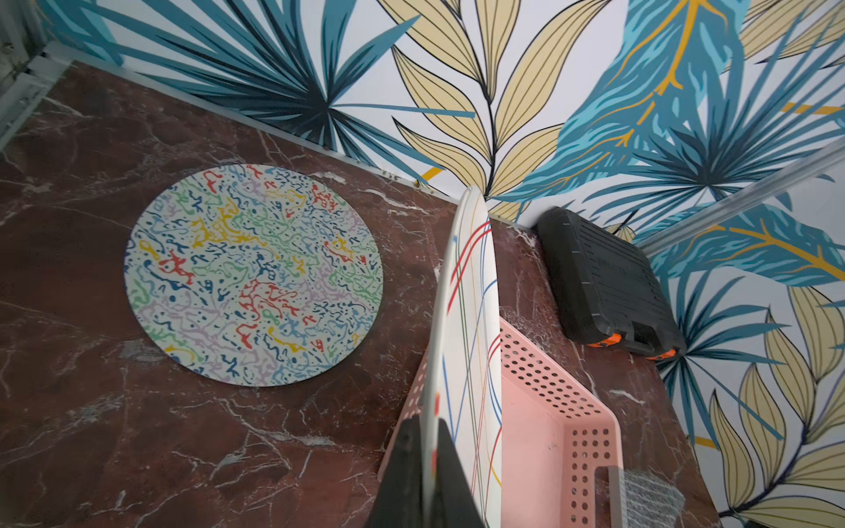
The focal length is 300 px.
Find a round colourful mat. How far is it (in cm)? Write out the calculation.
Location: (254, 273)
Endpoints: (246, 386), (260, 165)
Size in pixels = √((260 - 246)² + (386 - 165)²) = 221 px
Actual size ≈ 24.9 cm
Distance = focal length · actual size / size in pixels = 300 · 24.9 / 221 = 33.8 cm
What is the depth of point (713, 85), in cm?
46.5
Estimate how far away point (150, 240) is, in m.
0.283
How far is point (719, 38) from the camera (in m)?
0.409
